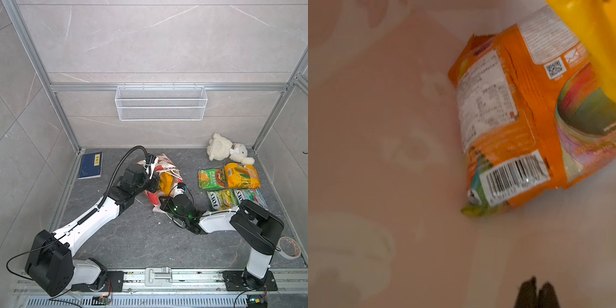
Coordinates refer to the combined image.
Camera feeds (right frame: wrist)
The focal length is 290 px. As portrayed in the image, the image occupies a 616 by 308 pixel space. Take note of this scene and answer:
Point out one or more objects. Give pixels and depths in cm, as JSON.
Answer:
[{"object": "orange snack", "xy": [524, 121], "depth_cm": 16.5}]

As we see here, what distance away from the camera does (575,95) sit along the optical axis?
0.503 feet

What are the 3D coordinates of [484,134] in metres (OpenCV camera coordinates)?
(0.014, -0.011, 0.175)

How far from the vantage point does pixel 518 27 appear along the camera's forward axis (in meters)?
0.182

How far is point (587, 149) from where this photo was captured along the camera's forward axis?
14.8 cm

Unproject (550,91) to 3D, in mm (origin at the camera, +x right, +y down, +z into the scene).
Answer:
(52, -34, 161)

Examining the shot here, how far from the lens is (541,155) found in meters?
0.157

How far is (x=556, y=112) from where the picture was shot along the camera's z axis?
6.22 inches

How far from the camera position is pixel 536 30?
0.567 ft

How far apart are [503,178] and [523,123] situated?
0.031m

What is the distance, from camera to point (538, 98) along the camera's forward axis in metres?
0.164

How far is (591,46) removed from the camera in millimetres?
76
